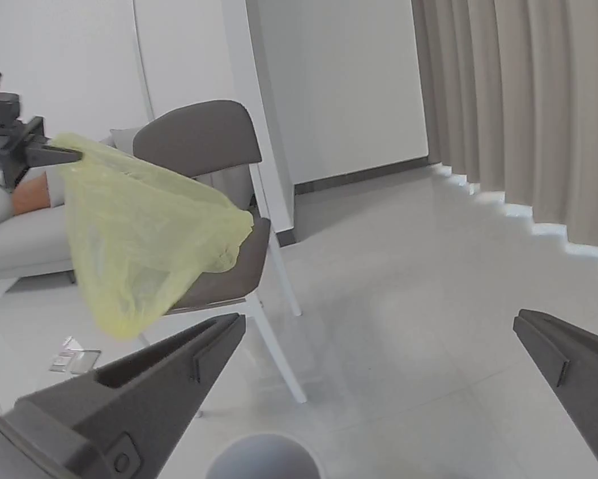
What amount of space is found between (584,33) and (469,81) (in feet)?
2.699

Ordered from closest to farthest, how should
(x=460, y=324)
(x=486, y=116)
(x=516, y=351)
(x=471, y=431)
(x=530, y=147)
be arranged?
(x=471, y=431), (x=516, y=351), (x=460, y=324), (x=530, y=147), (x=486, y=116)

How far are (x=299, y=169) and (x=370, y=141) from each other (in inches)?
22.80

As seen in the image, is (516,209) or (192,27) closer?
(516,209)

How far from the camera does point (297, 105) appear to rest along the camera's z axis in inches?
77.74

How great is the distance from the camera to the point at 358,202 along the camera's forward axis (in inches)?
76.21

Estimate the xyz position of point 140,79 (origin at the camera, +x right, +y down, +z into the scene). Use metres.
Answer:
(-1.222, -1.075, 1.895)

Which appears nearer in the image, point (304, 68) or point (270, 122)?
point (270, 122)

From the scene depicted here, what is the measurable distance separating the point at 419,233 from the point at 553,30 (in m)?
1.114

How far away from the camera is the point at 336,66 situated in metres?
1.840

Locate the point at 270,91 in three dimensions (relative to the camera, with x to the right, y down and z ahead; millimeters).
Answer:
(-218, -941, 1784)

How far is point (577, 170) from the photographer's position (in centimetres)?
75.6

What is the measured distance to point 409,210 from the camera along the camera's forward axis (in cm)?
165.6

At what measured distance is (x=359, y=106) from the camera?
1.970 meters

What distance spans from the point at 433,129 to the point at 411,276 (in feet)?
4.591

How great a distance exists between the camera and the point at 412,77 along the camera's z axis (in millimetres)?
1864

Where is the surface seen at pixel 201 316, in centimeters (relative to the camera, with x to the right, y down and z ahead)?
(-22.1, 17.3, 67.8)

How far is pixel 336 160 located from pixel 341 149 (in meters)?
0.090

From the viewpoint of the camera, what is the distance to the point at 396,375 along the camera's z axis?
2.651 feet

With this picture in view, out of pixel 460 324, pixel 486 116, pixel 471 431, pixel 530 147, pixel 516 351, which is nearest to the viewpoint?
pixel 471 431

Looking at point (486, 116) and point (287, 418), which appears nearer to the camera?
point (287, 418)

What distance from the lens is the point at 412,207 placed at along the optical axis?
167.4 cm

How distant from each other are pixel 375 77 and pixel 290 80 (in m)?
0.623
